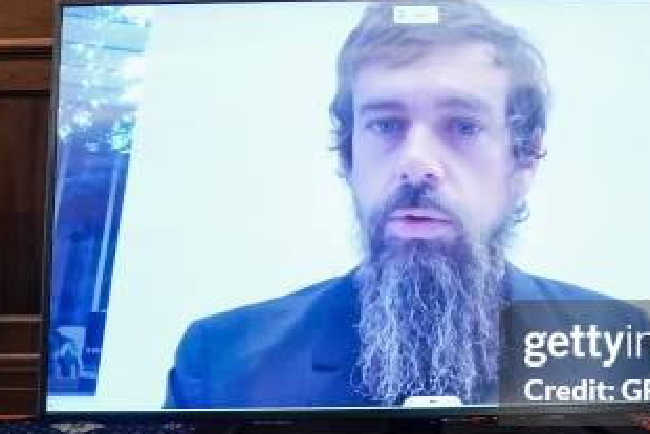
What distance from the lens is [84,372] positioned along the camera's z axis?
3.81 feet

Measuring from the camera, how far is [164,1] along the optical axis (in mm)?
1242

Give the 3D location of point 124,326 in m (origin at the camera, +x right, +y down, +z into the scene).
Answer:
(-0.24, 0.13, 1.17)

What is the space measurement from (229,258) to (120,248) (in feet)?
0.44

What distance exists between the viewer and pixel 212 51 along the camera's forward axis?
1.22 meters

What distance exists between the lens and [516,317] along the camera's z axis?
113 centimetres

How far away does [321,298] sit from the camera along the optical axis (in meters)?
1.16

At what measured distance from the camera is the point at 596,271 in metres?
1.14

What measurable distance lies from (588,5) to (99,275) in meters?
0.69

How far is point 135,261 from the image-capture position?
119 centimetres

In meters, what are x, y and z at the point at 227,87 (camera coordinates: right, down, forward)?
(-0.12, -0.16, 1.22)

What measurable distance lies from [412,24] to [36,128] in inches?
44.2

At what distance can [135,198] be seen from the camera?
1.20 meters

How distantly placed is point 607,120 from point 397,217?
0.29m

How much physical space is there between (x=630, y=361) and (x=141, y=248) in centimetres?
59

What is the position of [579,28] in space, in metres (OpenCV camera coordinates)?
(0.32, -0.23, 1.19)

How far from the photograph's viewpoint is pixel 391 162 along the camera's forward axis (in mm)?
1132

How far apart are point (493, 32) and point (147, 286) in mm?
517
